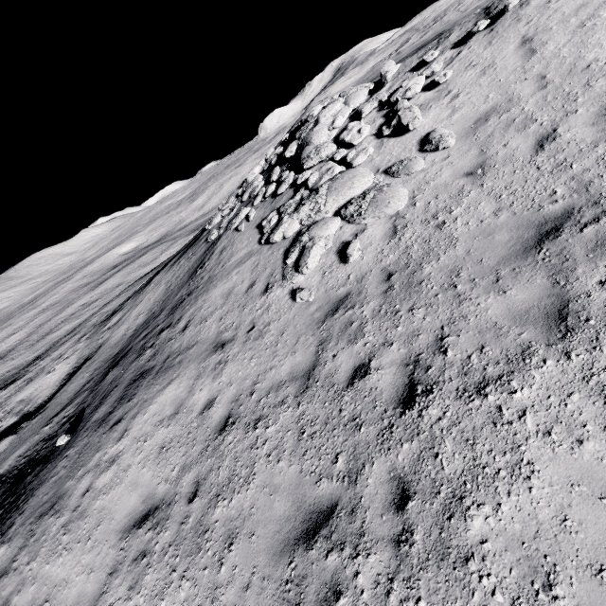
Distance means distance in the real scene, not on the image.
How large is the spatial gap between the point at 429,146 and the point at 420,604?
909cm

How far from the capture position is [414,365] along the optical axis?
4.89 metres

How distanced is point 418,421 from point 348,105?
1241cm

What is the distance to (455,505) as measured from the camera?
3467mm

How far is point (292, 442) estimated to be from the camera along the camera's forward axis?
5344mm

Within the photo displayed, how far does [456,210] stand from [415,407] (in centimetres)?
440

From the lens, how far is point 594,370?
11.5 feet

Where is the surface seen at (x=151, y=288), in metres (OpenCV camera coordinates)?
(-10.76, -1.05, 21.58)

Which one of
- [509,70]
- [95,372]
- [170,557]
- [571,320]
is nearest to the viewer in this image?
[571,320]

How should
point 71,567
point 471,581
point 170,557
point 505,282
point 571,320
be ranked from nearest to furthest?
point 471,581
point 571,320
point 505,282
point 170,557
point 71,567

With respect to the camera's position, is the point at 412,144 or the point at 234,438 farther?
the point at 412,144

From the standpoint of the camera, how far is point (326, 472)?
4.64 metres

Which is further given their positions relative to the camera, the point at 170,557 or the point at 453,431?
the point at 170,557

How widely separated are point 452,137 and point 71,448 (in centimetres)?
1484

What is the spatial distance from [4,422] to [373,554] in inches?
1120

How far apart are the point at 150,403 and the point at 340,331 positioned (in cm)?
639

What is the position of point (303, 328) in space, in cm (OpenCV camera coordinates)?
(1, 60, 724)

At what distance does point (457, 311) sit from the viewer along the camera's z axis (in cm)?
502

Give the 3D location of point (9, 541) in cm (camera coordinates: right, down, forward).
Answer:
(-783, 636, 809)

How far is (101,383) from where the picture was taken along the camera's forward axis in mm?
13711

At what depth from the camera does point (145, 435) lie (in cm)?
808

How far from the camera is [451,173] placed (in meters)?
7.22

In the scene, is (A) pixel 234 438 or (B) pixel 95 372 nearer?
(A) pixel 234 438
